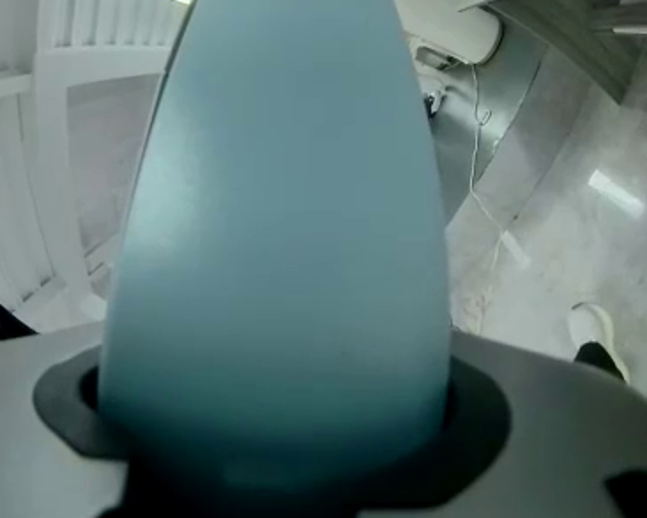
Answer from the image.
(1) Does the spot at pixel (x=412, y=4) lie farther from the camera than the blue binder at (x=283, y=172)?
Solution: yes
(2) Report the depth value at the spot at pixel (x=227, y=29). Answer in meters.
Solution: Around 0.063 m.
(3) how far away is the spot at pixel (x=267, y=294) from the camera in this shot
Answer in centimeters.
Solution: Around 6.7 cm.
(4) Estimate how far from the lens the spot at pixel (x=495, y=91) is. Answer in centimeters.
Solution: Looks like 108.4 cm.
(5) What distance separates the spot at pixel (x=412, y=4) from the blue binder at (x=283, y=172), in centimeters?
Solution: My estimate is 162.1 cm.
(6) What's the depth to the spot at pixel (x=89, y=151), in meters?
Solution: The spot at pixel (x=89, y=151) sits about 2.252 m away.
